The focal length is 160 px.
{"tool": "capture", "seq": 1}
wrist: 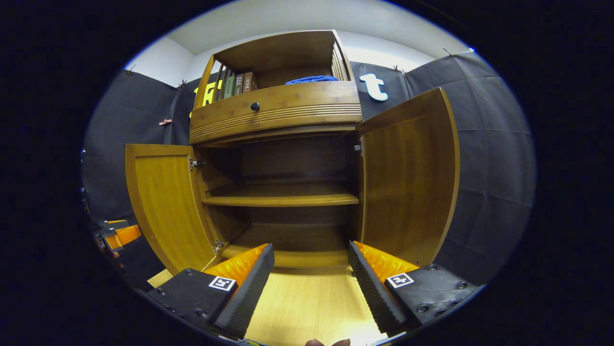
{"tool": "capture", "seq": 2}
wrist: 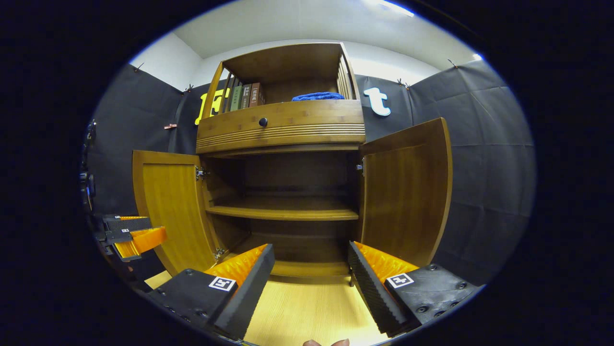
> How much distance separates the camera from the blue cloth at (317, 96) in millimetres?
477
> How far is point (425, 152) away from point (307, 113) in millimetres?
329
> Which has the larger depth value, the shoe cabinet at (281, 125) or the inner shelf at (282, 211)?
inner shelf
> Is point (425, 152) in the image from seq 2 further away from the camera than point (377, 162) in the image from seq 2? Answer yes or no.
no
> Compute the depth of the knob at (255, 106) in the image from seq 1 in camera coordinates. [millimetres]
351
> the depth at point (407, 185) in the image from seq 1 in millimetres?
200
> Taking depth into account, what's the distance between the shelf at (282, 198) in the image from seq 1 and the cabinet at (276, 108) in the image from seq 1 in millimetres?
309
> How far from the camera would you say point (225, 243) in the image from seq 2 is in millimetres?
534
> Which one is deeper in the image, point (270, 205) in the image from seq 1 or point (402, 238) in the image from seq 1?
point (270, 205) in the image from seq 1
